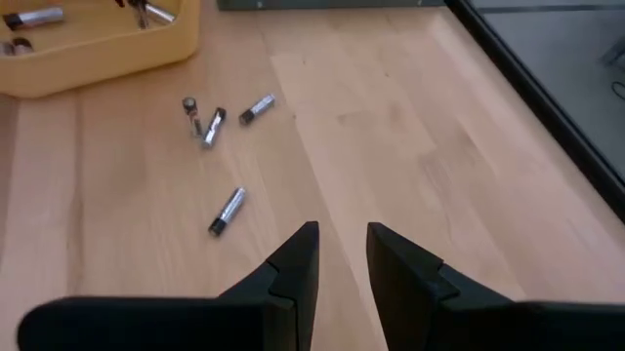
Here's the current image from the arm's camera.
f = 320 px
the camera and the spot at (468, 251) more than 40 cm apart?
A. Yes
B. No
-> B
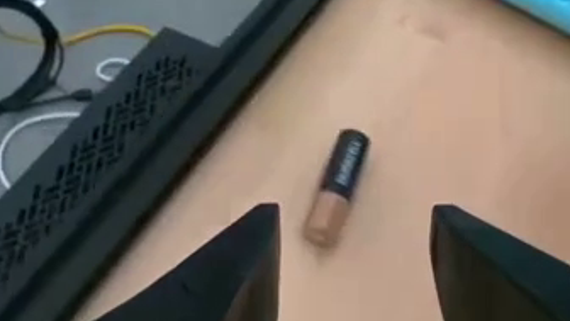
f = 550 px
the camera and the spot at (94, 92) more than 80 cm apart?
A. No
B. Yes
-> B
